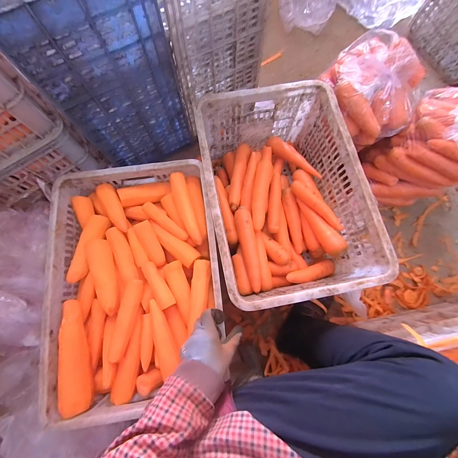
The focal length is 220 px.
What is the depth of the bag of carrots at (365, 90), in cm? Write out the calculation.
Edges: (355, 40), (402, 129)
Physical span ≈ 27.0 cm
Span in pixels = √((402 − 355)² + (129 − 40)²) = 101 px
Distance from the camera = focal length × physical span ÷ span in pixels = 220 × 27.0 ÷ 101 = 58.8 cm
